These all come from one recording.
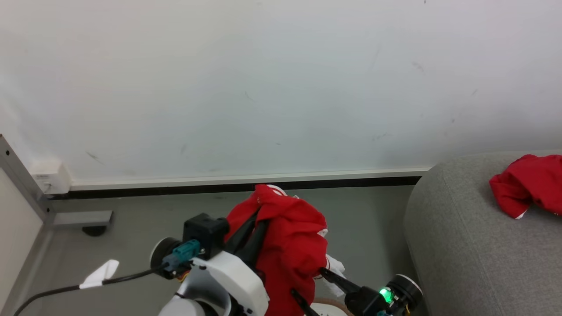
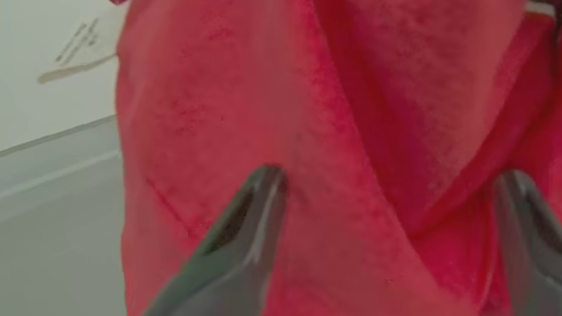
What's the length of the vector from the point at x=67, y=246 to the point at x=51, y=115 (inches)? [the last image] 7.5 inches
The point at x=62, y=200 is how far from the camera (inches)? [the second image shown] 31.8 inches
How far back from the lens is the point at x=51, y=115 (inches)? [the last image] 30.8 inches
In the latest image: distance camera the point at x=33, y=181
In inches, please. 31.4 inches
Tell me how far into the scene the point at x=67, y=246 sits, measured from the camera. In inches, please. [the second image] 27.4 inches
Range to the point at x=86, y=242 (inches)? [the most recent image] 27.3 inches
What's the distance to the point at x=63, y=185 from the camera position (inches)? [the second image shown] 32.5 inches
